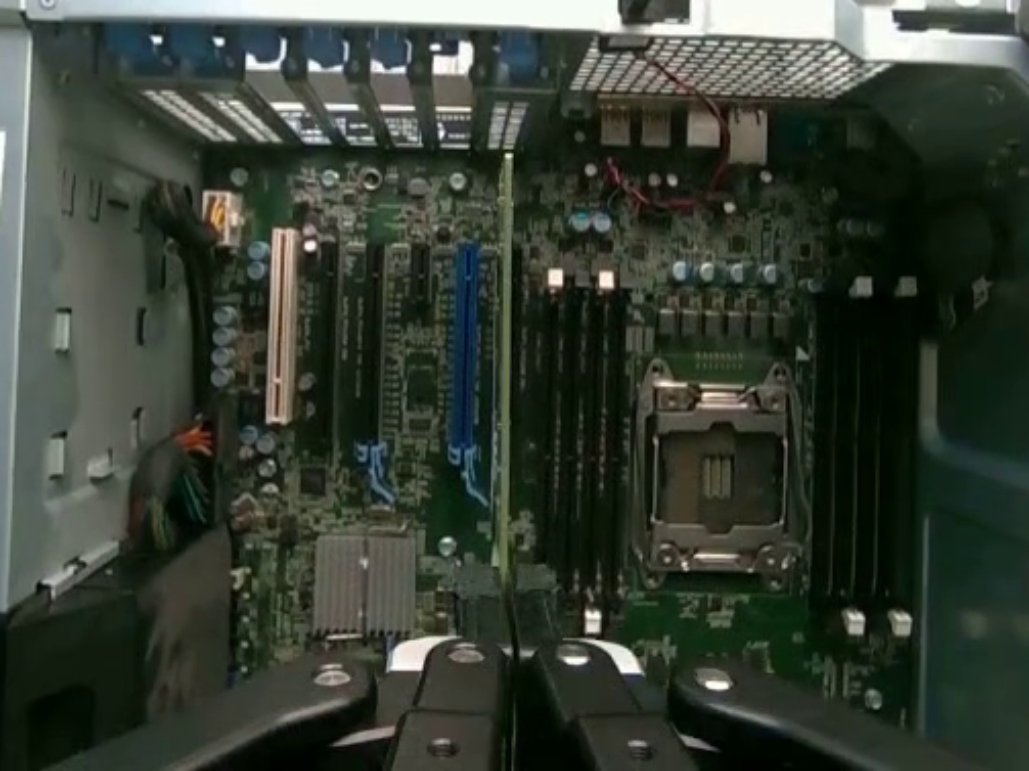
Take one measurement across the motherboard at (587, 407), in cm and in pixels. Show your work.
True size ≈ 30.3 cm
Edge pixels: (236, 401), (903, 413)
Size in the image = √((903 − 236)² + (413 − 401)²) = 667 px
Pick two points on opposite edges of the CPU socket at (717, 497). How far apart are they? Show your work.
True size ≈ 8.3 cm
Edge pixels: (710, 386), (722, 572)
Size in the image = √((722 − 710)² + (572 − 386)²) = 186 px
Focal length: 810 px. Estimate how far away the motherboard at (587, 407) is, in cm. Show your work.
Distance from the camera = focal length × true size / size in the image = 810 × 30.3 / 667 = 36.8 cm
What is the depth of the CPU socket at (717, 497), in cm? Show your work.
Distance from the camera = focal length × true size / size in the image = 810 × 8.3 / 186 = 36.1 cm
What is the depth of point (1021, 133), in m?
0.271
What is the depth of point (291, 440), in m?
0.365
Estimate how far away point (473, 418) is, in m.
0.362
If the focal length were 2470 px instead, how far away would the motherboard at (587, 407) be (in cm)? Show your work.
Distance from the camera = focal length × true size / size in the image = 2470 × 30.3 / 667 = 112.2 cm
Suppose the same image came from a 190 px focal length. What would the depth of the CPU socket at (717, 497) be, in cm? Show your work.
Distance from the camera = focal length × true size / size in the image = 190 × 8.3 / 186 = 8.5 cm
